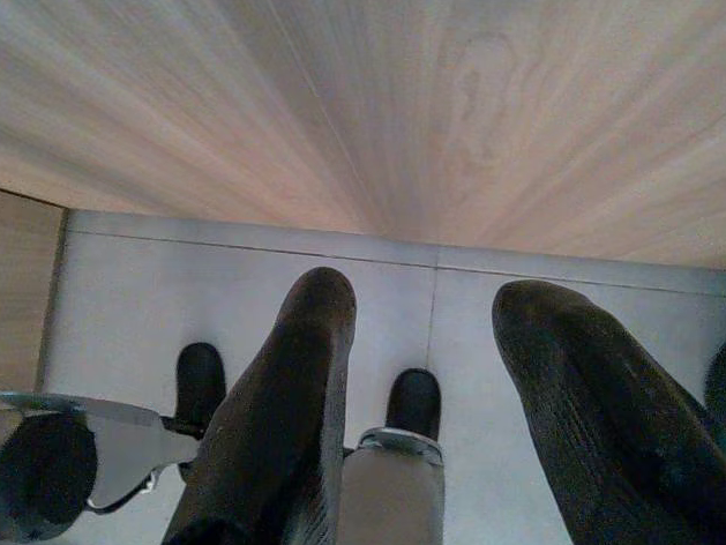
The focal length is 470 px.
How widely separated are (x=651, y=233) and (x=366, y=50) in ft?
1.168

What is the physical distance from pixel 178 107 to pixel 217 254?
47.6 cm

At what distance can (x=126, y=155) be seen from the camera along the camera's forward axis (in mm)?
347

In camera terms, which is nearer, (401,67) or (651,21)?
(651,21)

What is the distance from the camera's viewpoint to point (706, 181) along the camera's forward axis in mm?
251

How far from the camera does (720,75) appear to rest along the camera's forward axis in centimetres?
14.9

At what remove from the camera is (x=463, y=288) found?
25.14 inches

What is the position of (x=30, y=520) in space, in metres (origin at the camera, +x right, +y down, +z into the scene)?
(-0.237, 0.177, 0.332)

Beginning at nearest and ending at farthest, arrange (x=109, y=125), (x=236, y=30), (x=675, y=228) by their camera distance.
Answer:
(x=236, y=30)
(x=109, y=125)
(x=675, y=228)

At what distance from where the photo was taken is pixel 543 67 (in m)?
0.155

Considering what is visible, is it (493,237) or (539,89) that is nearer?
(539,89)

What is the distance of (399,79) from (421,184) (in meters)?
0.158

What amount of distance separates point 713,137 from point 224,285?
607 millimetres

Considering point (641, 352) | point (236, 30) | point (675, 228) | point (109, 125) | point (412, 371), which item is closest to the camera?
point (641, 352)

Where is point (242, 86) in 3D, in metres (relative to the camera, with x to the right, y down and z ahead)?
(-0.051, -0.079, 0.194)

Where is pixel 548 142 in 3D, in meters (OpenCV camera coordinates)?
(0.090, -0.063, 0.222)

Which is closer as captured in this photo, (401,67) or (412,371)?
(401,67)

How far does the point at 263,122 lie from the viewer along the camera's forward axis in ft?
0.780

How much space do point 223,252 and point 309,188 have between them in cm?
34.1

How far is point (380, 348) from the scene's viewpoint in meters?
0.652

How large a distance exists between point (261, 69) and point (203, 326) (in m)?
0.566

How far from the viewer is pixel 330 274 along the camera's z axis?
10.7cm

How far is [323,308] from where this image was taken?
0.281ft
